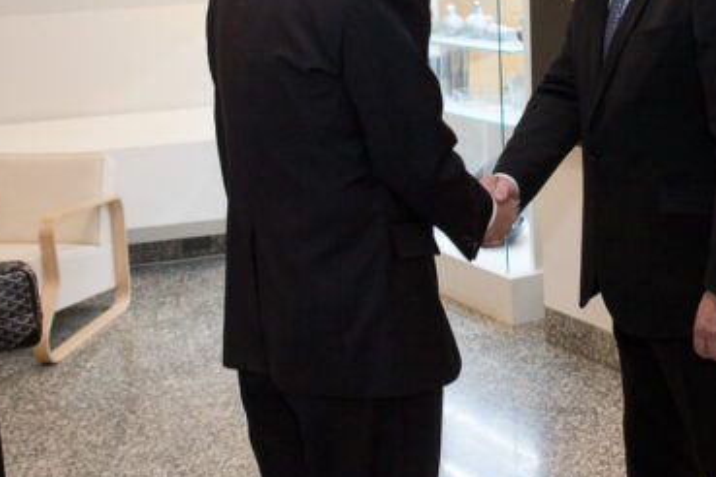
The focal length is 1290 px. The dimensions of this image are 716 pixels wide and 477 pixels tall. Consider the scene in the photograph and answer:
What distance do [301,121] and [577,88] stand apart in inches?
33.5

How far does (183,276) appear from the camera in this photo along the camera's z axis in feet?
21.8

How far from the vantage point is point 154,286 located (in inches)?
256

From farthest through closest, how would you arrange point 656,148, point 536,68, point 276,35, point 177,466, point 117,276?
1. point 117,276
2. point 536,68
3. point 177,466
4. point 656,148
5. point 276,35

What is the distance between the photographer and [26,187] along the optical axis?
5.93m

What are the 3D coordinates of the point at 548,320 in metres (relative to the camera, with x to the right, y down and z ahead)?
(0.74, 0.32, 5.04)

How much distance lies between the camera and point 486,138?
5554 millimetres

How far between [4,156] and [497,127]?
2.33 metres

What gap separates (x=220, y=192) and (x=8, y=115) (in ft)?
5.48

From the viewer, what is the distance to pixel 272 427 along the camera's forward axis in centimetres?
228

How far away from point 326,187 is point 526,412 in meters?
2.50

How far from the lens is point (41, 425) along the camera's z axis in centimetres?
463

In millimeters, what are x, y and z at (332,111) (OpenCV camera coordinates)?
(-39, -196, 1974)

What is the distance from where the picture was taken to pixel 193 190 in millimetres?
6677

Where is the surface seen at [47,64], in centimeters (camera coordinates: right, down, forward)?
(-185, -103, 761)

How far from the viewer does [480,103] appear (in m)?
5.49

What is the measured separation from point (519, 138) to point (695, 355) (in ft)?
1.93

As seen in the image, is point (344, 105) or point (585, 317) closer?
point (344, 105)

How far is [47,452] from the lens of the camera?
4.37 meters

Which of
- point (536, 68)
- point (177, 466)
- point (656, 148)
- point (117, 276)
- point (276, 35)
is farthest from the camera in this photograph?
point (117, 276)

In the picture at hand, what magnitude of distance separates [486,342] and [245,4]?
3.27 m

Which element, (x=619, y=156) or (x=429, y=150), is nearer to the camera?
(x=429, y=150)

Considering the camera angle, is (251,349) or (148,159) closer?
(251,349)
